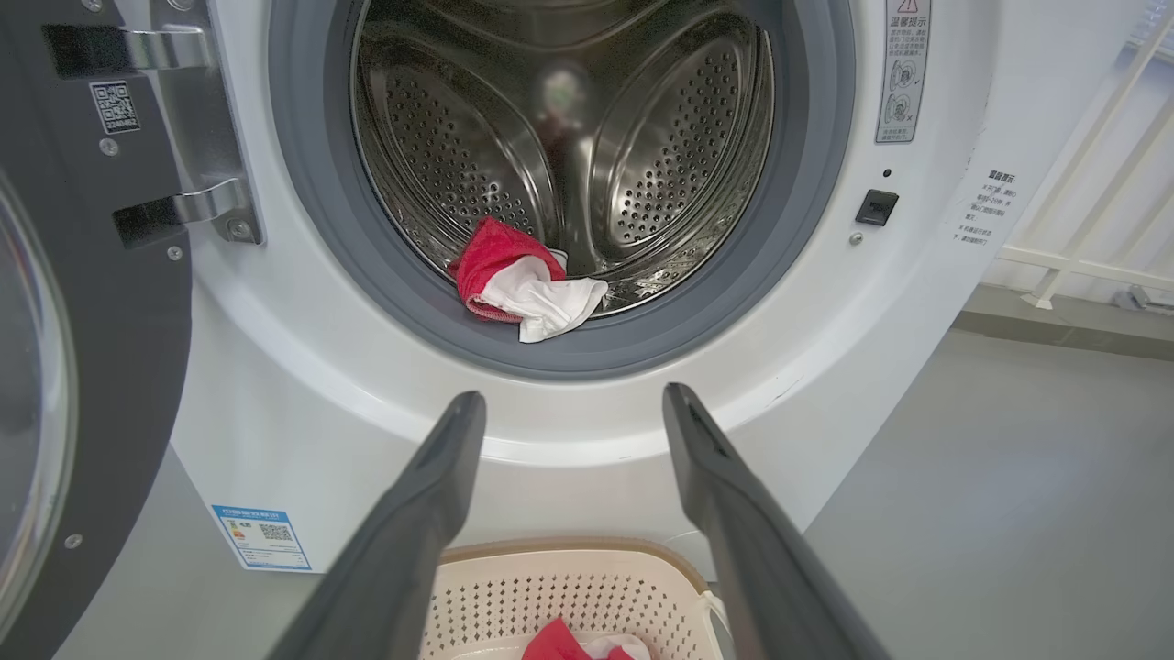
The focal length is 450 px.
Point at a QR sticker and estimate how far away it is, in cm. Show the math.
Location: (114, 105)
Edges: (107, 82), (123, 132)
Apparent size = √((123 − 107)² + (132 − 82)²) = 52 px
Physical size ≈ 2.0 cm
Distance = focal length × physical size / apparent size = 450 × 2.0 / 52 = 17.3 cm
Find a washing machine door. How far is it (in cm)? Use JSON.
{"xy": [109, 385], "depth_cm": 19.2}
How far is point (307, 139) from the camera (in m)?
0.232
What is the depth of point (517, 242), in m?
0.378
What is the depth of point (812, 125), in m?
0.246
